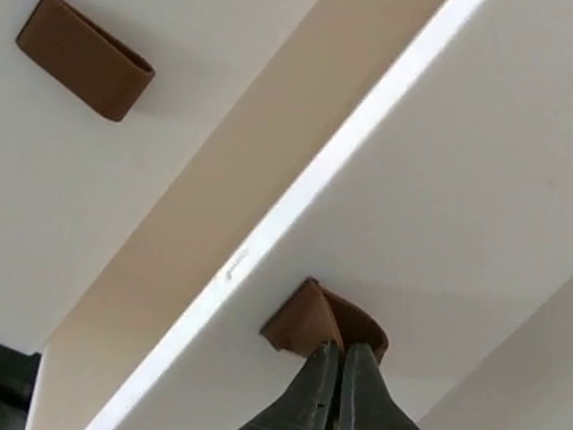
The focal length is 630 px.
[INFO] farther one between the point at (505, 305) and the point at (73, 94): point at (73, 94)
[INFO] camera-to-point at (445, 316) distance (centimetres): 15
[INFO] camera depth of the point at (454, 249) (centimetres): 14
[INFO] the point at (315, 256) observed depth (centimetres): 14
[INFO] the point at (64, 354) z distance from camera (centimetres): 26
[INFO] camera-to-point at (23, 195) distance (centimetres): 23
[INFO] Euclidean distance the point at (64, 354) to the point at (73, 94) (centimetres): 11
